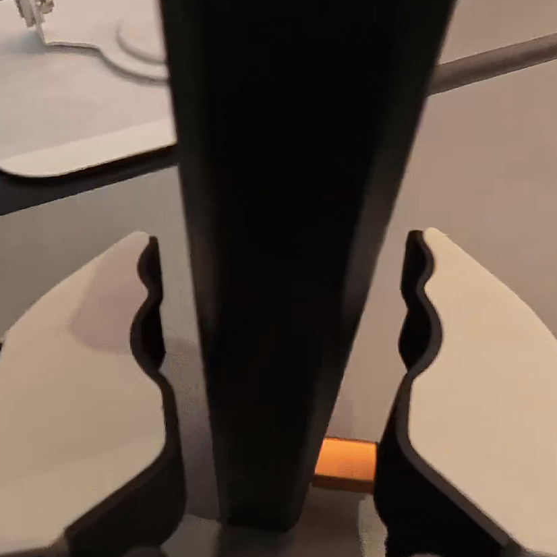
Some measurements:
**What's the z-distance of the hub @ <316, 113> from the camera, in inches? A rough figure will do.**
approximately 2 in

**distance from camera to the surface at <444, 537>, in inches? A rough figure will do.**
approximately 3 in

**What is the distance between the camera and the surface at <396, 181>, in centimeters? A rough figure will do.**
approximately 6 cm

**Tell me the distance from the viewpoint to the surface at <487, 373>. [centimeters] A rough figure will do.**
approximately 9 cm

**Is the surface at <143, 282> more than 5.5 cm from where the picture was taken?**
yes

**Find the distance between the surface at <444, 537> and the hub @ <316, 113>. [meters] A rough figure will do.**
approximately 0.05 m

